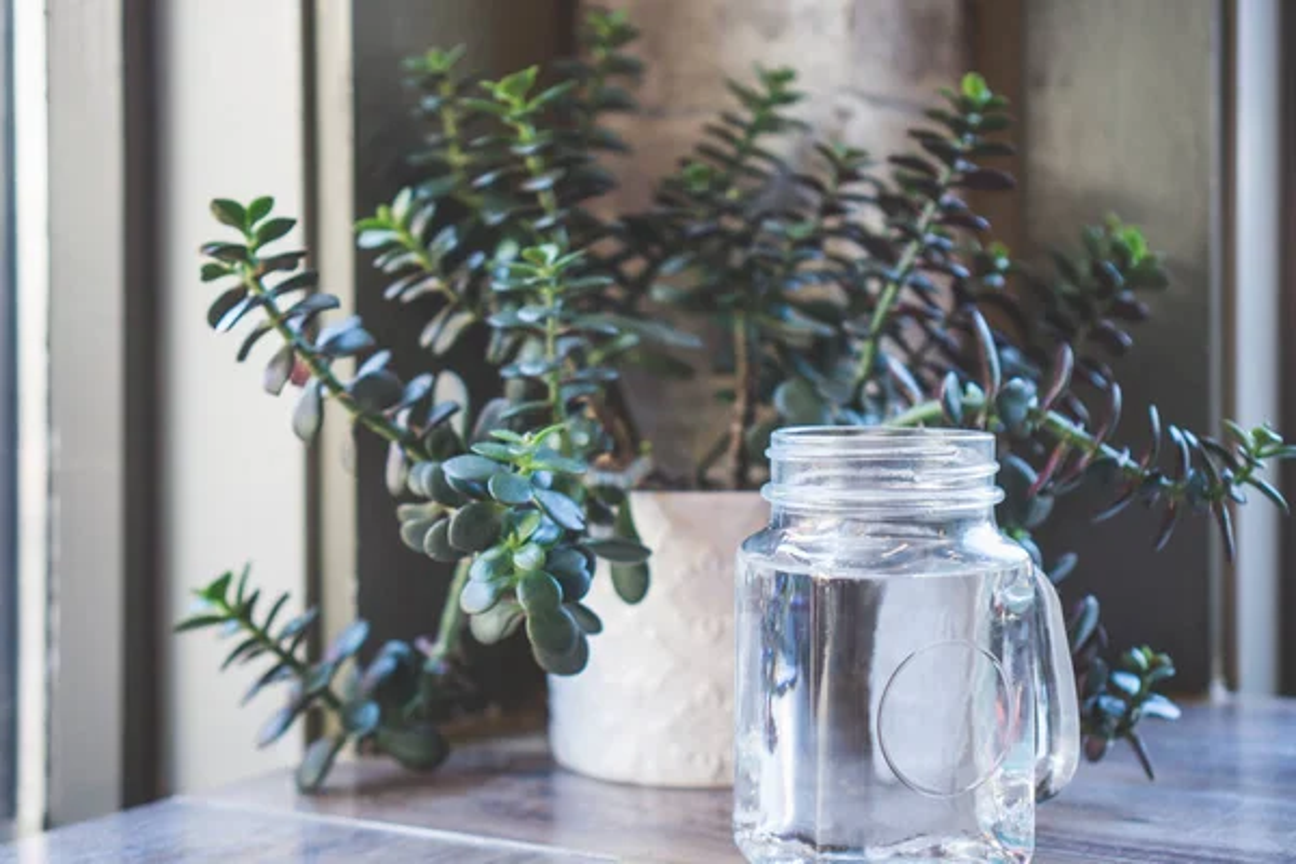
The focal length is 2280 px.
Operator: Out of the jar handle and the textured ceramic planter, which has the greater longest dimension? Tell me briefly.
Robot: bigger is the textured ceramic planter
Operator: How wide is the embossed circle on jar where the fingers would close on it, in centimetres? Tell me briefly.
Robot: Looks like 4.5 centimetres.
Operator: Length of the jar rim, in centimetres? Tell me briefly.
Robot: Roughly 7.4 centimetres at its longest.
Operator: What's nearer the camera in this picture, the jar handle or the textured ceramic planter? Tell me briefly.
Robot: The closer one is the jar handle.
